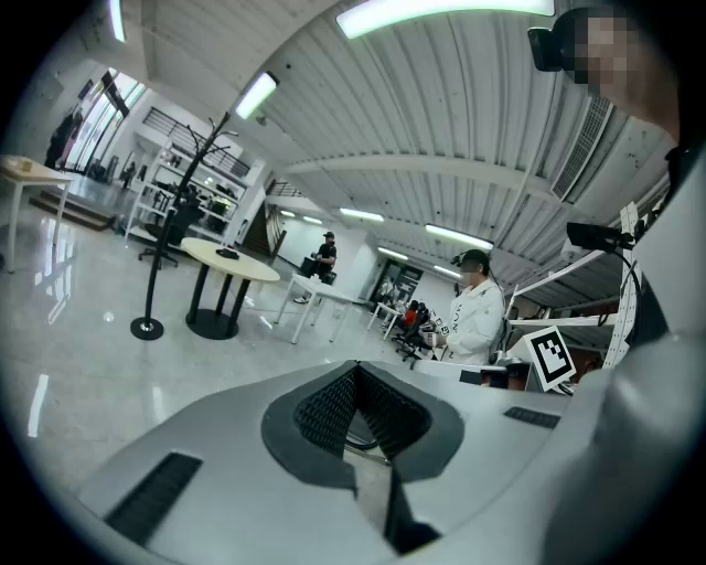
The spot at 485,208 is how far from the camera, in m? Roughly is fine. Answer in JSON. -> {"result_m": 2.04}
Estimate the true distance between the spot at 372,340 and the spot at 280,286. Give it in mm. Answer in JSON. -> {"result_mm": 2751}
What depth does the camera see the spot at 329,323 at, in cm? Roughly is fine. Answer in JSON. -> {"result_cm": 330}
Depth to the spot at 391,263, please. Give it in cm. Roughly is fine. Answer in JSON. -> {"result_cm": 609}
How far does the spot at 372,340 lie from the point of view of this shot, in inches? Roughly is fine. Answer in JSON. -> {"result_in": 138}
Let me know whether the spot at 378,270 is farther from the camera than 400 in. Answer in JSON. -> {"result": false}
